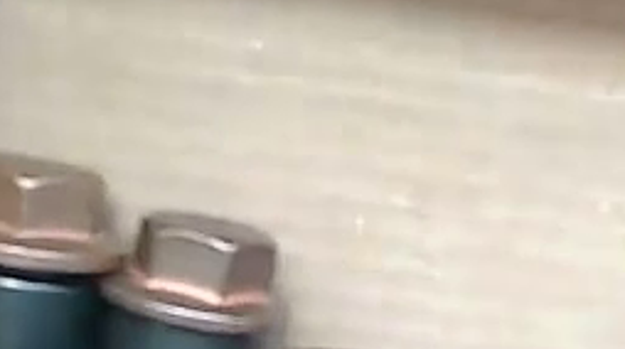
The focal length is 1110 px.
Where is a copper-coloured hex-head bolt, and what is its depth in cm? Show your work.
Pixel: (198, 274)
Edges: (130, 258), (272, 286)
Size in pixels = √((272 − 130)² + (286 − 258)²) = 145 px
Physical size ≈ 1.5 cm
Distance = focal length × physical size / size in pixels = 1110 × 1.5 / 145 = 11.5 cm
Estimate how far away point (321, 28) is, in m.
0.133
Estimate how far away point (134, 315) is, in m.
0.117
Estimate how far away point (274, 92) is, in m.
0.134
